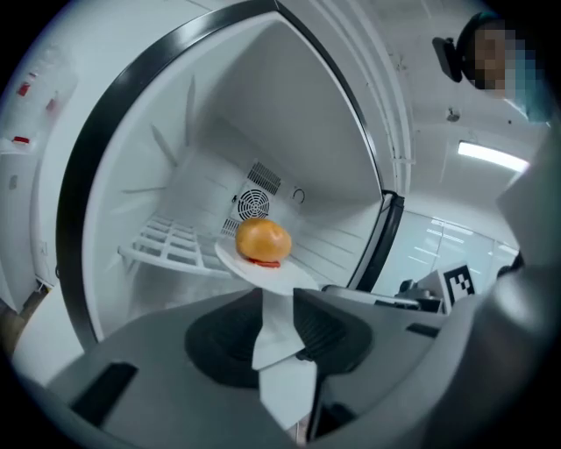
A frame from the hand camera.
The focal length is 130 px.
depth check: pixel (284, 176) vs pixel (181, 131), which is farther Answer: pixel (284, 176)
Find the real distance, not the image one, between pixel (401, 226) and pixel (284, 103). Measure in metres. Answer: 1.259 metres
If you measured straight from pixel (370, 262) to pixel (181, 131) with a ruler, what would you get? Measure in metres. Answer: 0.386 metres
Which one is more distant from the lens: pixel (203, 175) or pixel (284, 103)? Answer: pixel (203, 175)
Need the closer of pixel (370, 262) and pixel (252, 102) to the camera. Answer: pixel (252, 102)
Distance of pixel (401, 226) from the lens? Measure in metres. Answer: 0.871 metres
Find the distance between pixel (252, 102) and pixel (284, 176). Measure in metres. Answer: 0.195 metres
